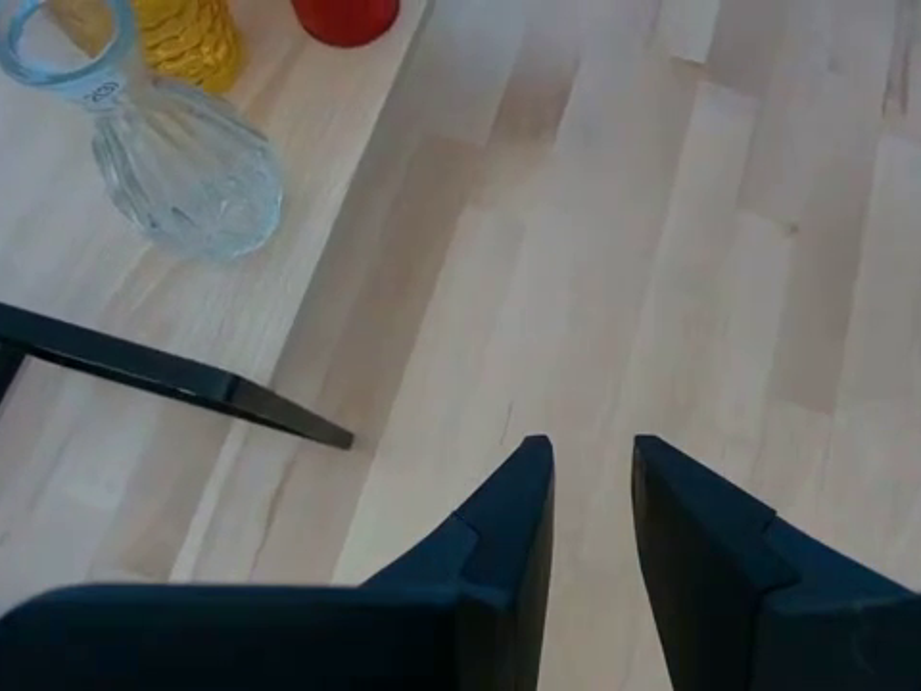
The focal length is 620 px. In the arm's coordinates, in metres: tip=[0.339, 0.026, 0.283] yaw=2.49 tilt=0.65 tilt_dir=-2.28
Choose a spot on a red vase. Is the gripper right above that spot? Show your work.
Red vase: pixel (330, 27)
Spot straight below the gripper: (528, 522)
Offset right in the image: about -0.099 m
Offset up in the image: about 0.217 m
Image right, in the arm's axes = (cos(yaw), sin(yaw)) = (cos(2.49), sin(2.49)) = (-0.795, 0.606)
Image up, in the arm's axes = (-sin(yaw), cos(yaw)) = (-0.606, -0.795)
Move = offset right * image right + offset up * image up = -0.099 * (-0.795, 0.606) + 0.217 * (-0.606, -0.795) = (-0.053, -0.233) m
Target = tip + move = (0.339, 0.026) + (-0.053, -0.233) = (0.286, -0.207) m
Distance to move = sqrt((-0.053)^2 + (-0.233)^2) = 0.239 m
Lined up (within 0.02 m)? 0.239 >= 0.02, so no
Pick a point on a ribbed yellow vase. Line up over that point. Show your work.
Ribbed yellow vase: pixel (187, 27)
Spot straight below the gripper: (528, 522)
Offset right in the image: about -0.150 m
Offset up in the image: about 0.192 m
Image right, in the arm's axes = (cos(yaw), sin(yaw)) = (cos(2.49), sin(2.49)) = (-0.795, 0.606)
Image up, in the arm's axes = (-sin(yaw), cos(yaw)) = (-0.606, -0.795)
Move = offset right * image right + offset up * image up = -0.150 * (-0.795, 0.606) + 0.192 * (-0.606, -0.795) = (0.003, -0.244) m
Target = tip + move = (0.339, 0.026) + (0.003, -0.244) = (0.342, -0.218) m
Distance to move = sqrt(0.003^2 + (-0.244)^2) = 0.244 m
Already lined up (within 0.02 m)? 0.244 >= 0.02, so no
